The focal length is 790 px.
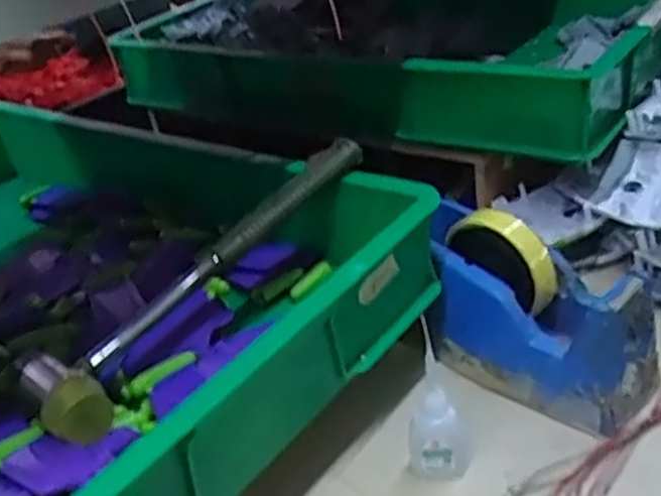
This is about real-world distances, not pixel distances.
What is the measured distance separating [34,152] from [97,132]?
0.109m

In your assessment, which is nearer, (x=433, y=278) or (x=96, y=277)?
(x=433, y=278)

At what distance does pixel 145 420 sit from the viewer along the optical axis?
1.493ft

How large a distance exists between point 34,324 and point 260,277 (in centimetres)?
15.5

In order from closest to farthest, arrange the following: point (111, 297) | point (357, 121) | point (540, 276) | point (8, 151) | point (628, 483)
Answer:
point (628, 483), point (540, 276), point (111, 297), point (357, 121), point (8, 151)

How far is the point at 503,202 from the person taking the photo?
69.1cm

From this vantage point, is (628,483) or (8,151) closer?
(628,483)

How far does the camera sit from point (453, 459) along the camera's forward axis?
486 mm

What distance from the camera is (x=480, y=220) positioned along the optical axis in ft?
1.743

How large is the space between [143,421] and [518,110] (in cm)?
36.4

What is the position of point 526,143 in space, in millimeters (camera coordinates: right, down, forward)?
(157, -83, 633)

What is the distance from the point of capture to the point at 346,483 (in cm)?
49.6

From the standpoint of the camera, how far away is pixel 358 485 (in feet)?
1.620

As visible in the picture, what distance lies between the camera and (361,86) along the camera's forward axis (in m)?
0.687

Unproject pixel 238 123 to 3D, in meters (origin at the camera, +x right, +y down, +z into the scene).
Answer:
(-0.094, -0.127, 0.810)

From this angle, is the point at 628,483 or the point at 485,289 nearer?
the point at 628,483

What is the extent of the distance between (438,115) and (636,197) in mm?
171

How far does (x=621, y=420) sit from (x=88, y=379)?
1.056ft

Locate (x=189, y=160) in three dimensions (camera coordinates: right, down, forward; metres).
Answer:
(-0.114, -0.071, 0.646)

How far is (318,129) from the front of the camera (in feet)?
2.472

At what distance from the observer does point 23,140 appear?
790 mm

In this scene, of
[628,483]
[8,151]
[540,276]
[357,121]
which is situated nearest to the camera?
[628,483]

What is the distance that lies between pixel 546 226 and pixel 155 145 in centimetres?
34.2
